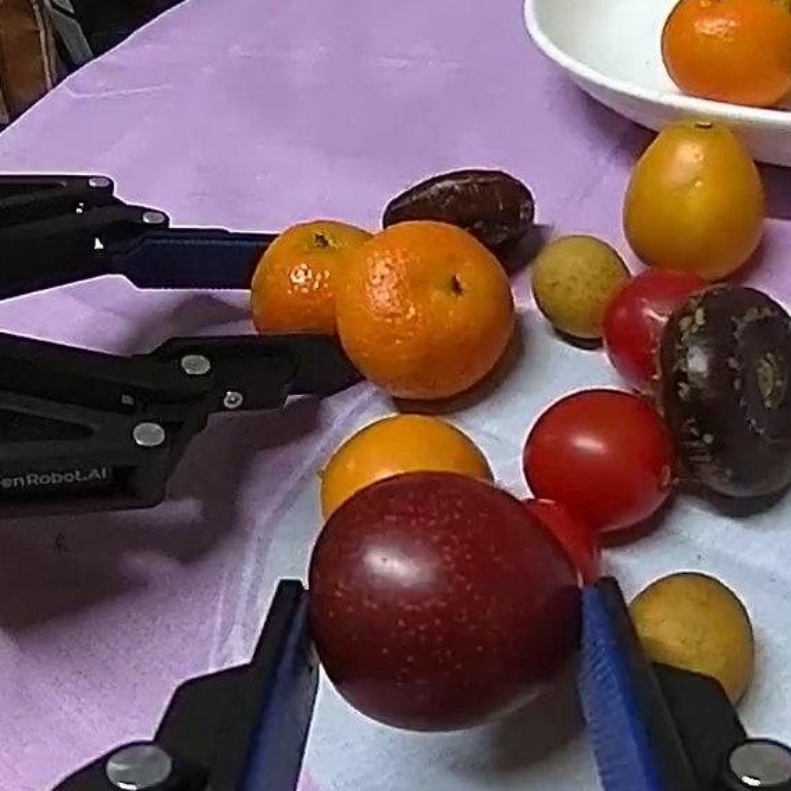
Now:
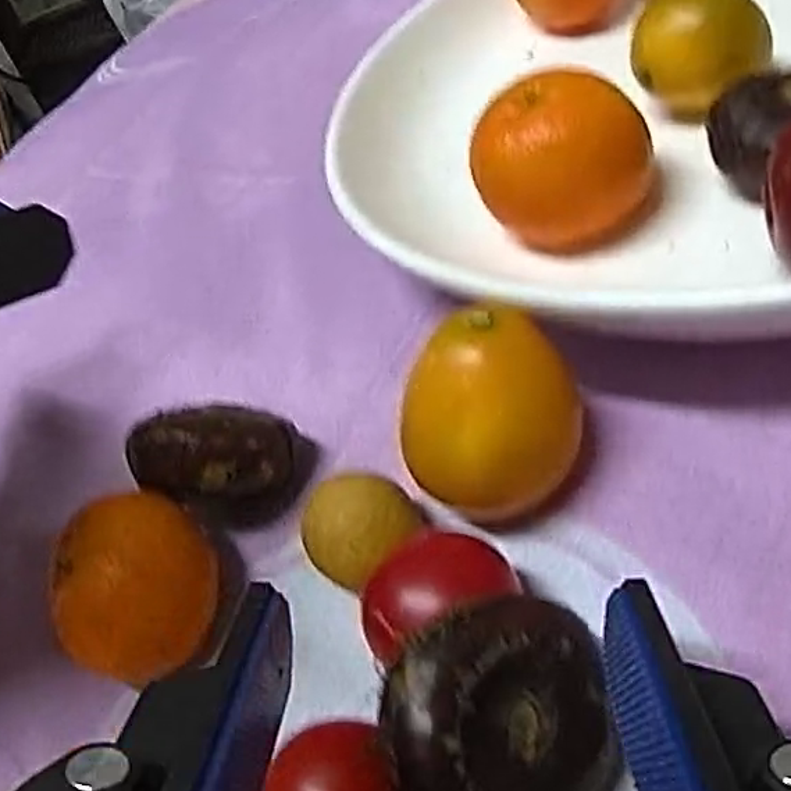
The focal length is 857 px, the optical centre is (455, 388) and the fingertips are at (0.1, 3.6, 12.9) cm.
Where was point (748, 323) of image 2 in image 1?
out of view
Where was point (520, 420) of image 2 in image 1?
[732, 198]
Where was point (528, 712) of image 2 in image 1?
[768, 369]
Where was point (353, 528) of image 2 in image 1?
[590, 269]
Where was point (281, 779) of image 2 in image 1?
[551, 441]
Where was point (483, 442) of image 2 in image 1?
[704, 208]
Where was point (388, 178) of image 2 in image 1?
[580, 45]
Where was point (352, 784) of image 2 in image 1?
[622, 435]
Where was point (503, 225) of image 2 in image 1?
[683, 89]
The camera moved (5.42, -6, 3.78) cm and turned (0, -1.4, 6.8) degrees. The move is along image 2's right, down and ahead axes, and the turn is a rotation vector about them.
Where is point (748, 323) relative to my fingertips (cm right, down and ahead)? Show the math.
In image 1: out of view, so can't triangulate
Estimated depth ≈ 14.7 cm
Right of the camera ≈ 5.3 cm
Down from the camera ≈ -1.2 cm
Offset = (right, down, depth) - fingertips = (5.3, -1.2, 14.7) - (0.1, 3.6, 12.9) = (5.2, -4.8, 1.8) cm
Between the fingers? no
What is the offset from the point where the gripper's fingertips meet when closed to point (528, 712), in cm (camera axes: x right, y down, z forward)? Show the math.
In image 1: (768, 369)
Lens distortion: large, but it has little effect on this depth
With the camera's turn undone = (768, 369) rotated by (0, 1.4, -6.8) degrees = (787, 330)
Shift in y = 330 - 712 = -382 px
Pixels from centre = 330 - 388 = -58 px
Depth = (focal length × move down - pixels from centre × move ahead) / shift = (857 × (-6) - (-58) × 3.78) / (-382) = (-5142 - (-219.24)) / (-382) = -4922.76 / (-382) = 12.9 cm
Right of the camera ≈ 1.2 cm
Down from the camera ≈ 5.2 cm
Offset = (right, down, depth) - fingertips = (1.2, 5.2, 12.9) - (0.1, 3.6, 12.9) = (1.1, 1.6, 0.0) cm
Between the fingers? maybe
